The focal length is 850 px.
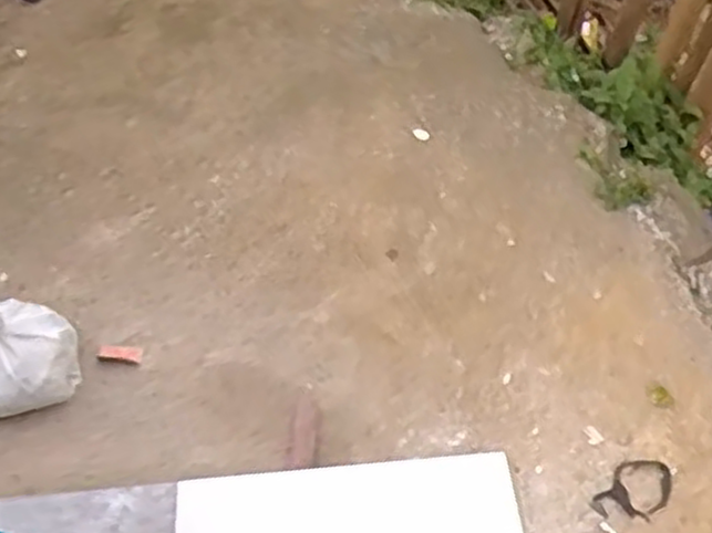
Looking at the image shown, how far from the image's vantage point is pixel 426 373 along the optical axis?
3.909ft

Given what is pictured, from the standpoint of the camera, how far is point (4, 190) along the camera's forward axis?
1.570 metres

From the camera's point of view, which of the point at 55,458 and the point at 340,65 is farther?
the point at 340,65

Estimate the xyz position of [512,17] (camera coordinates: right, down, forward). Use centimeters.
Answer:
(32.3, -51.7, 176.5)

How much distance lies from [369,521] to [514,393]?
27.7 centimetres

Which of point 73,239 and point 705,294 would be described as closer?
point 705,294

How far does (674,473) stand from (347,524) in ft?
1.371

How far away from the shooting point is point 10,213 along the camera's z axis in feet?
5.020

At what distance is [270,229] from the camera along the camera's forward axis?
4.620 ft

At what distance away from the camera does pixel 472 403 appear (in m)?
1.155

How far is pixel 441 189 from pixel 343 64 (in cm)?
40.2

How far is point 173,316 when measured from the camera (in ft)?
4.285

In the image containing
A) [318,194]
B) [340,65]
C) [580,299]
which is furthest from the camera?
[340,65]

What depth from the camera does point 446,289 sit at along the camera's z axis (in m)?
1.271

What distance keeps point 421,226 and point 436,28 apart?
0.541 metres

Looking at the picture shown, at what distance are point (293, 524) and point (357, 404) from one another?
21.1 cm

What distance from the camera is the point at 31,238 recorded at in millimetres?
1482

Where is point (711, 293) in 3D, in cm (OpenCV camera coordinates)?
(52.2, 4.0, 126.1)

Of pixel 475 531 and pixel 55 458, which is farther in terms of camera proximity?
pixel 55 458

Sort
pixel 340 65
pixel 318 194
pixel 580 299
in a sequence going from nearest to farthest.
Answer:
pixel 580 299, pixel 318 194, pixel 340 65

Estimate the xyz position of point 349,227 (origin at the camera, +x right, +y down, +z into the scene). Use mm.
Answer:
(-11, -64, 1375)

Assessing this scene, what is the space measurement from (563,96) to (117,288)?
34.09 inches

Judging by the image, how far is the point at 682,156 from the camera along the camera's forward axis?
155.0 centimetres
